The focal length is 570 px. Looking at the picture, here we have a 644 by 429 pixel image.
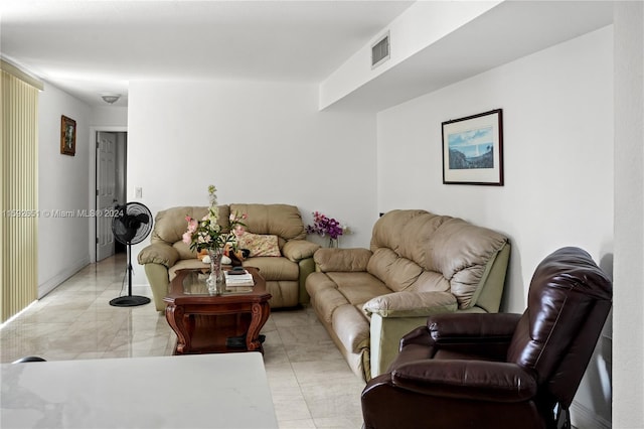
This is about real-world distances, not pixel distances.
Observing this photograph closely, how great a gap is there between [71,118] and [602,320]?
22.3ft

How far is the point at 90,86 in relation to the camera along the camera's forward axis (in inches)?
254

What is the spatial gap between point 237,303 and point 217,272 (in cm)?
38

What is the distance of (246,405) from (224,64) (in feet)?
15.8

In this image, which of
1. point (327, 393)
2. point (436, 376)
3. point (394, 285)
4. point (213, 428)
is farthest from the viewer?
point (394, 285)

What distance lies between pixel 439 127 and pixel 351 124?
1.89 m

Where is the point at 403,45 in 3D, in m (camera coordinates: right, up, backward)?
(0.52, 1.08, -3.62)

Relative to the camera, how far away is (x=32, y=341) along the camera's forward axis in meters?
4.34

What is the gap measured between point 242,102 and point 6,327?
320 centimetres

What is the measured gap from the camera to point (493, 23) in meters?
2.73

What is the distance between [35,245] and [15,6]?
282 centimetres

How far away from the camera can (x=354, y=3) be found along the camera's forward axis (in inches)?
136

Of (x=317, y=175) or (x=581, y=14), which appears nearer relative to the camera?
(x=581, y=14)

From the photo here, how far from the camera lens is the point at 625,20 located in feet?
5.15

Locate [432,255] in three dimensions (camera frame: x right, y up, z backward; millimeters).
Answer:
(762, -282, -3916)

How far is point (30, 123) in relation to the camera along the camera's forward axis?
545cm

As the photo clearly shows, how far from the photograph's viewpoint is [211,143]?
6223mm

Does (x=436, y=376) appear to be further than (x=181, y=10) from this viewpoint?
No

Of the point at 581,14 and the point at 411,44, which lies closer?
the point at 581,14

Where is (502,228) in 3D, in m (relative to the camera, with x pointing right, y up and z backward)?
(1.17, -0.09, -3.68)

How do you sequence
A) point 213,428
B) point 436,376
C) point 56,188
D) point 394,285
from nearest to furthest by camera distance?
point 213,428
point 436,376
point 394,285
point 56,188

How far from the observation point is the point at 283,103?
6363mm

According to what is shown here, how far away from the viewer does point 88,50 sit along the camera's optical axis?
4.74 meters
